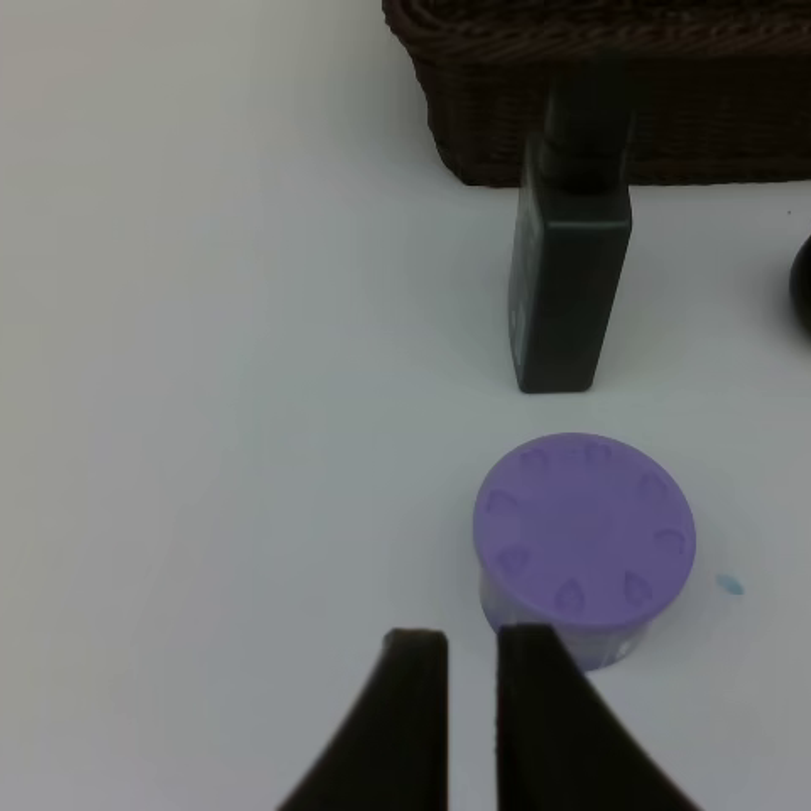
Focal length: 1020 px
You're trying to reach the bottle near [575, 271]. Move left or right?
right

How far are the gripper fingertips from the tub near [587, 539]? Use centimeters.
approx. 22.9 centimeters

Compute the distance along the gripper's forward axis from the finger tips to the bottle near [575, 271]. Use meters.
approx. 0.272 meters

